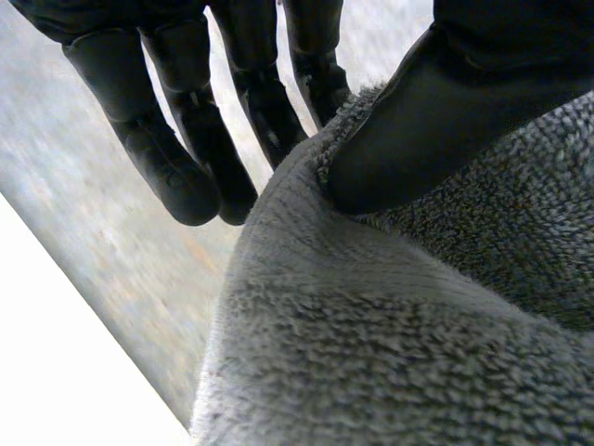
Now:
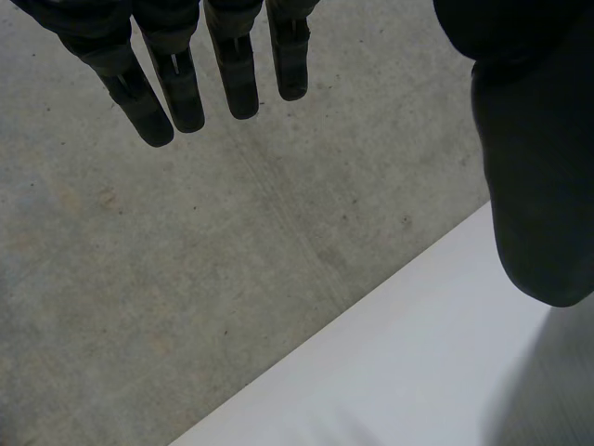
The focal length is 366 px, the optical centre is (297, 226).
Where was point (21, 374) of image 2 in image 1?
out of view
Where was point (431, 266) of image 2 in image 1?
out of view
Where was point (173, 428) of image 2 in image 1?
out of view
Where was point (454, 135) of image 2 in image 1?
out of view
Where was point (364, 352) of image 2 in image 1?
out of view
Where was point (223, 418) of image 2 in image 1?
out of view
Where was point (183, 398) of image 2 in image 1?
out of view
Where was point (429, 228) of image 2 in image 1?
out of view
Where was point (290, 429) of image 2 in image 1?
out of view
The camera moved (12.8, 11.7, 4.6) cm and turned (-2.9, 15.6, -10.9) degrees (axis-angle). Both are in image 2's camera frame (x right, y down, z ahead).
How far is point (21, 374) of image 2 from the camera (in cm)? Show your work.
Same point in image 1: out of view, so can't triangulate
Depth ≈ 56.7 cm
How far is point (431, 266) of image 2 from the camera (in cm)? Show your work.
Same point in image 1: out of view, so can't triangulate
Depth ≈ 66.3 cm
